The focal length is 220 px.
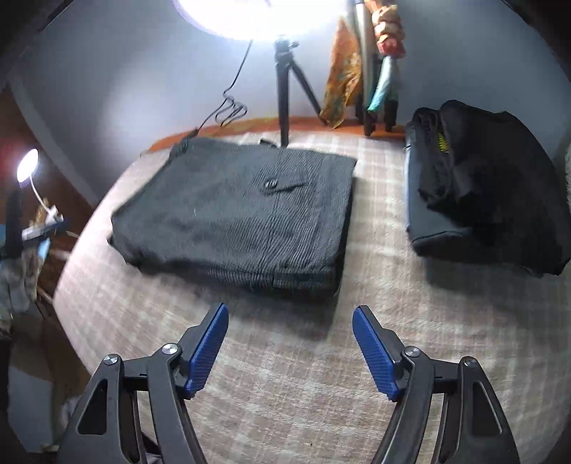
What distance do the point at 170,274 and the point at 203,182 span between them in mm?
144

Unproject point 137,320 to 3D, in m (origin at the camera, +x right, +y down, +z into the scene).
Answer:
(-0.200, 0.099, 0.238)

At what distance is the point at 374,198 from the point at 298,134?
206 millimetres

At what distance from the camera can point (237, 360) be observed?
19.9 cm

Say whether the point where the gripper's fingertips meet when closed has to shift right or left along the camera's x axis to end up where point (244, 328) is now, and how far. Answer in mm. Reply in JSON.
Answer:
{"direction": "left", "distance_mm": 41}

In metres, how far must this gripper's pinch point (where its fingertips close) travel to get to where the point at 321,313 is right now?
0.089

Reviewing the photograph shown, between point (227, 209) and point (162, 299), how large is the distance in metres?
0.147

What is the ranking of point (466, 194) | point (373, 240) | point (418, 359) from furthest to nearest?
1. point (373, 240)
2. point (466, 194)
3. point (418, 359)

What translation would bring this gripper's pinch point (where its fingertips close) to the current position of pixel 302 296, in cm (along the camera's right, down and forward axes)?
(1.7, 1.2, 8.5)

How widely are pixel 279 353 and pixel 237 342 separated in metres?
0.046

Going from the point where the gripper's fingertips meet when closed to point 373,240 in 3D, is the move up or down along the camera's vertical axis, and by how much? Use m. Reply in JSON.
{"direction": "up", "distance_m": 0.046}

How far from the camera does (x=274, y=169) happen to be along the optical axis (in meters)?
0.279

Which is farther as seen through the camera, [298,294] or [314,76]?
[314,76]

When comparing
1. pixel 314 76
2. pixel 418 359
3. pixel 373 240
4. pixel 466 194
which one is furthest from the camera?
pixel 314 76

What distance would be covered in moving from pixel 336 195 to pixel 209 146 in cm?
26.6

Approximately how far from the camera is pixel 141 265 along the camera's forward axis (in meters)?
0.279

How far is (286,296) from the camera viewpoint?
0.722ft

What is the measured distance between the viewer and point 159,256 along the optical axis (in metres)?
0.245

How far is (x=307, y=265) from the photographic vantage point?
20.6cm

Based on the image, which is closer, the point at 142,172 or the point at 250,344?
the point at 250,344

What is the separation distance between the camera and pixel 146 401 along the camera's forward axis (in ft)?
0.581

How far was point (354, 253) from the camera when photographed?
0.229 meters

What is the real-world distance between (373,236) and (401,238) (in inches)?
1.41

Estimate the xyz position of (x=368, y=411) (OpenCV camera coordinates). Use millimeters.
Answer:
(79, 152, 149)

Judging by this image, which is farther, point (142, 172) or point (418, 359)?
point (142, 172)

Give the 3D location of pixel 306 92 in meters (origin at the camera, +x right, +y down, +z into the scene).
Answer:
(0.045, -0.302, 0.342)

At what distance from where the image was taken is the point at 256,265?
21.3 centimetres
